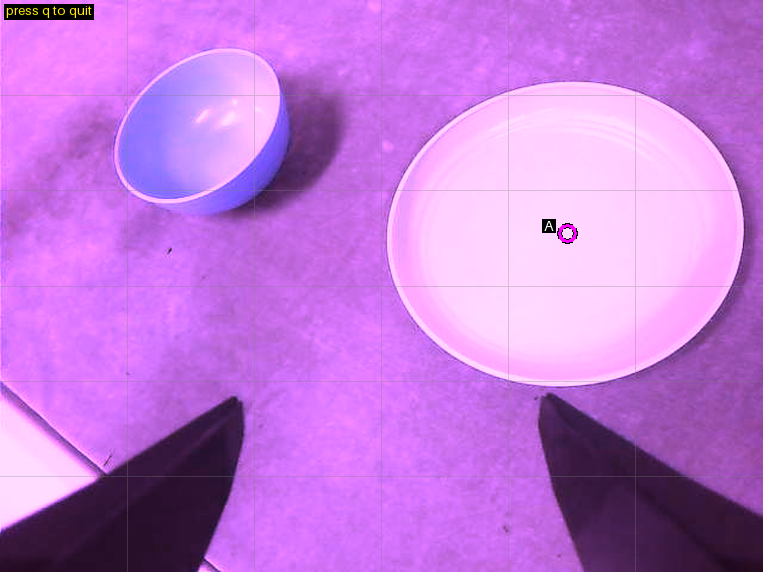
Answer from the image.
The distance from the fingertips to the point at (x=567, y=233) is 25 centimeters.
